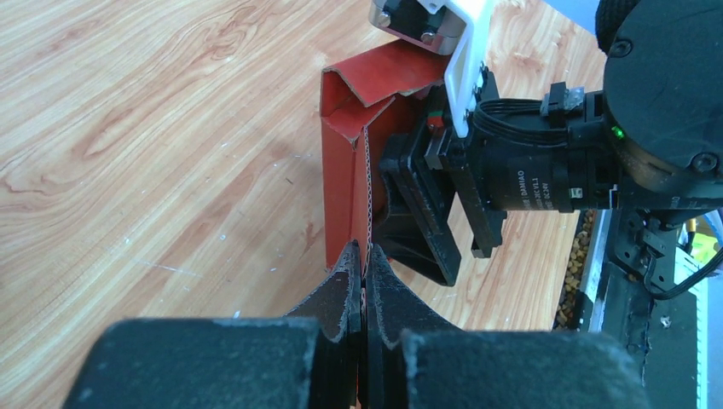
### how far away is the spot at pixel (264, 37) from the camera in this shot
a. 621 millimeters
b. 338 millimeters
b.

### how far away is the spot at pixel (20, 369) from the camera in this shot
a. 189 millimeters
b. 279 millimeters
a.

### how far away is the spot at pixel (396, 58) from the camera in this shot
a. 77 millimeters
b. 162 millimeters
b.

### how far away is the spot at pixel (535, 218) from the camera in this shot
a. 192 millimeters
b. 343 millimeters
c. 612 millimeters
b.

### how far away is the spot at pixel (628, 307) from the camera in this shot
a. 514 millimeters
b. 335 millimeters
b.

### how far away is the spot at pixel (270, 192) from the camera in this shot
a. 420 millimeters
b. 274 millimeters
b.

